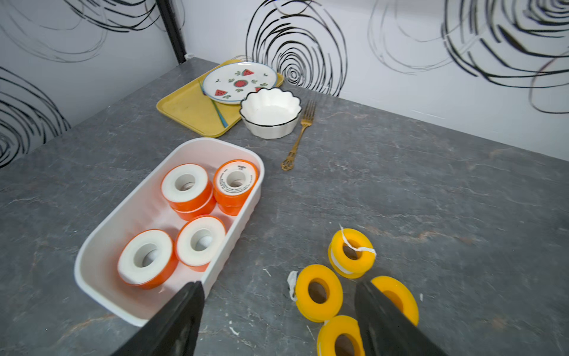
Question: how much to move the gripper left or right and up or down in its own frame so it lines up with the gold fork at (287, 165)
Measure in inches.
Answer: 0.6 in right / 2.7 in down.

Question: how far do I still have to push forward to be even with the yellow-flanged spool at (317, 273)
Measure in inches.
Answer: 4.6 in.

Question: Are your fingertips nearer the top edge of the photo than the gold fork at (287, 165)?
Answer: No.

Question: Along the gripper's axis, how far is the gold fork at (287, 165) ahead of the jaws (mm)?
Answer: 303 mm.

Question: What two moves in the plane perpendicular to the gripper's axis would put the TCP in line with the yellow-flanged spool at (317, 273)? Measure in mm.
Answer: 49 mm right / 132 mm down.

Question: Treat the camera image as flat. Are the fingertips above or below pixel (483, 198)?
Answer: Below.

